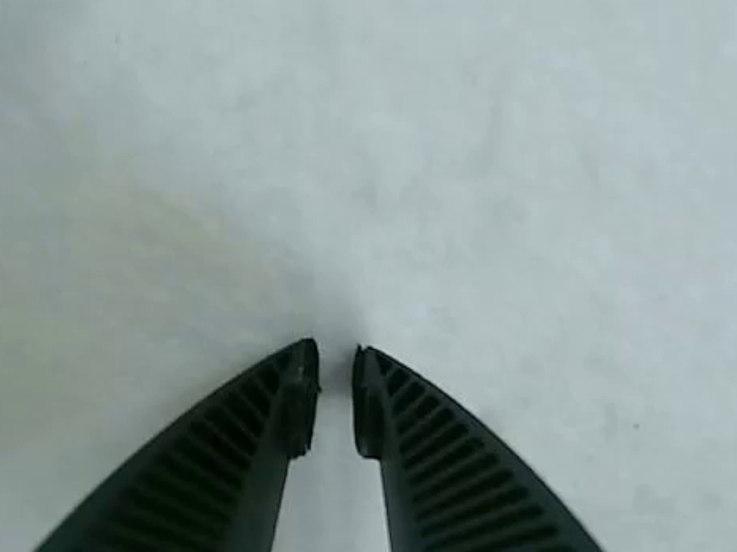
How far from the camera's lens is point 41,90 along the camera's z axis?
135 mm

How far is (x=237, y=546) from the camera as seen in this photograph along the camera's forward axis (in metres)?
0.093

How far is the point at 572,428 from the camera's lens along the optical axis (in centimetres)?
16.7

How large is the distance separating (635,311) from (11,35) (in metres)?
0.141

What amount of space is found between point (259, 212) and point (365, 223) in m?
0.022

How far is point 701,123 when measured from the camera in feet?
0.514

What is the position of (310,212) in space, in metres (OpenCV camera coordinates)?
(-0.012, -0.013, 0.147)

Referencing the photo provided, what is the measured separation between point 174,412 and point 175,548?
65 millimetres

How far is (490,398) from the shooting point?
16.2cm

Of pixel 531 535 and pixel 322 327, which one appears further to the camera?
pixel 322 327

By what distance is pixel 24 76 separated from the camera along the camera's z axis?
0.134m

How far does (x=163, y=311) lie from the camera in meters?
0.146

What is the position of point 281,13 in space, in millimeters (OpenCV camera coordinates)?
(-17, -50, 138)

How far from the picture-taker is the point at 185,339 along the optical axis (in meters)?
0.148

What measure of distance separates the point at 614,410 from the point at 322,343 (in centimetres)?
7.2

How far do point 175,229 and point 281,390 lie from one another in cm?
4.4

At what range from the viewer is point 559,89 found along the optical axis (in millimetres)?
150

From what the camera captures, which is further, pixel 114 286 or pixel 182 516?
pixel 114 286

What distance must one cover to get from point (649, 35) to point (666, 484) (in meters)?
0.106

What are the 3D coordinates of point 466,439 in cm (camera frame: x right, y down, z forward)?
(1.4, 2.4, 10.5)

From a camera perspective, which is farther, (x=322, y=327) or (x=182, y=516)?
(x=322, y=327)
